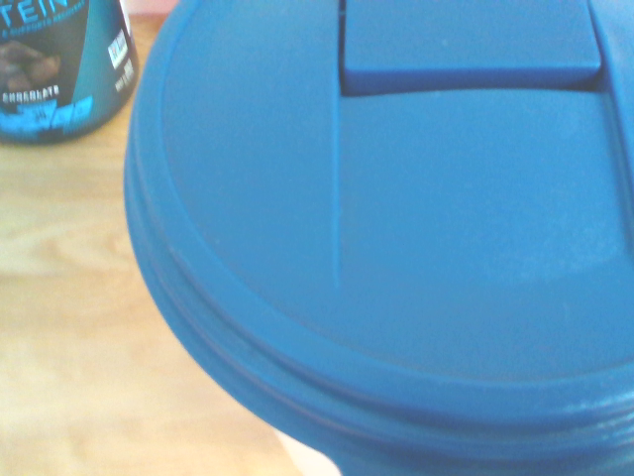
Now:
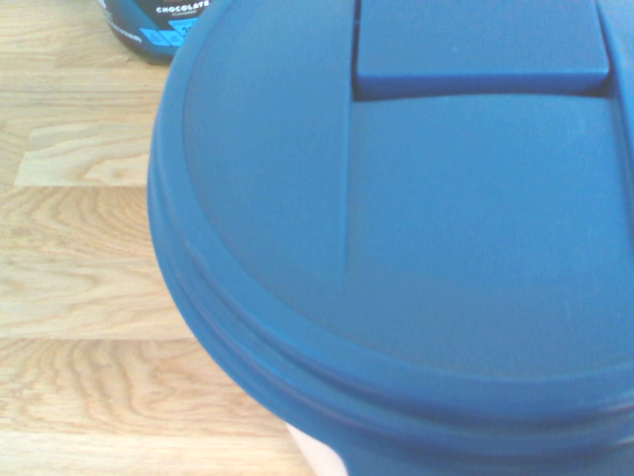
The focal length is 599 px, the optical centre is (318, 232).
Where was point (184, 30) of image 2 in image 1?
[33, 112]
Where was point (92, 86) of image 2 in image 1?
out of view
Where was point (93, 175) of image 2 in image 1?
out of view
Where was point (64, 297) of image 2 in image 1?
out of view
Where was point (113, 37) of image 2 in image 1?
out of view
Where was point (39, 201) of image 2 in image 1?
out of view
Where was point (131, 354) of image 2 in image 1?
out of view
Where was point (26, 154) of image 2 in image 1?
out of view
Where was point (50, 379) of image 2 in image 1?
out of view
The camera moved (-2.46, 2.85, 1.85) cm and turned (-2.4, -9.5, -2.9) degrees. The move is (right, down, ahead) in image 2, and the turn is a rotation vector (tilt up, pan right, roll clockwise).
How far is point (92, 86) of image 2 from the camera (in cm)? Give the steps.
Match in image 1: out of view, so can't triangulate
Estimated depth ≈ 42.5 cm
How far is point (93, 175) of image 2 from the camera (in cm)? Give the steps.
Match in image 1: out of view, so can't triangulate
Estimated depth ≈ 38.7 cm
